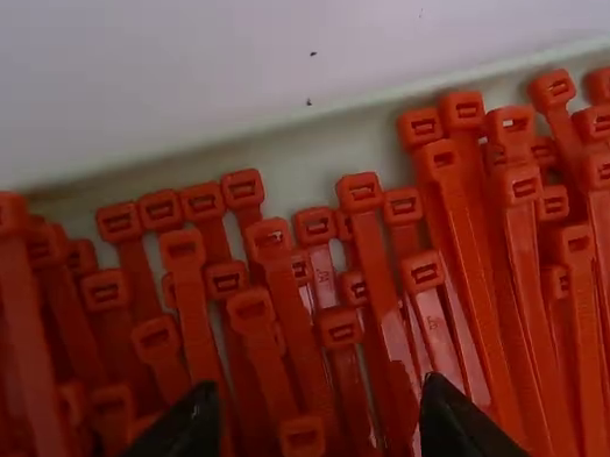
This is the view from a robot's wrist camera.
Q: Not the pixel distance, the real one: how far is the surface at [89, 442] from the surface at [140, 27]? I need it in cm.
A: ~9.4 centimetres
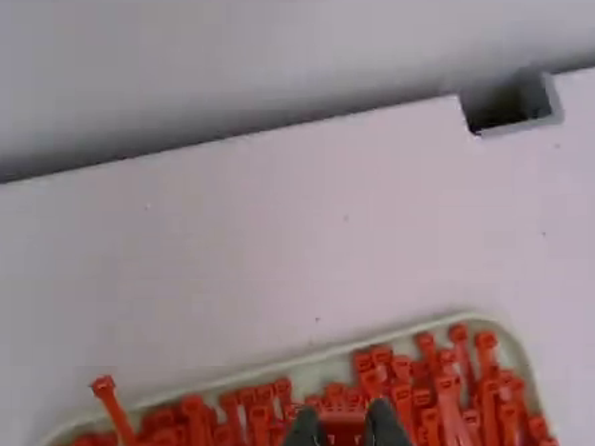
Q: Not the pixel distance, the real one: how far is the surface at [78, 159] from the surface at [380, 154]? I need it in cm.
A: ~18.2 centimetres
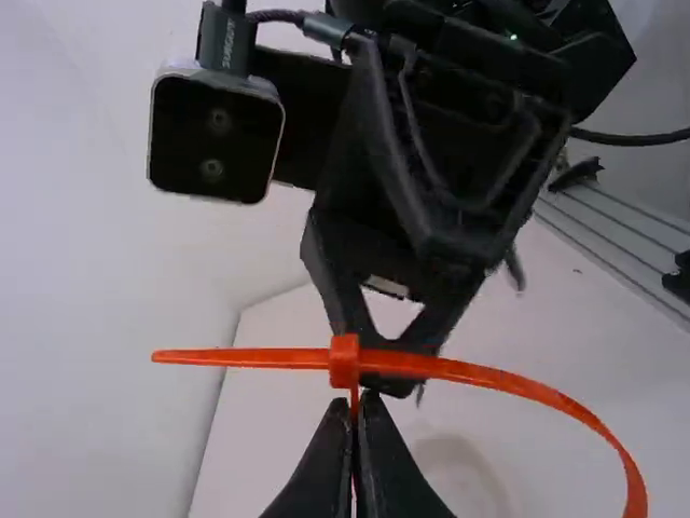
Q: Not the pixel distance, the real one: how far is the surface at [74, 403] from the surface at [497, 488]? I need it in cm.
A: ~48.6 centimetres
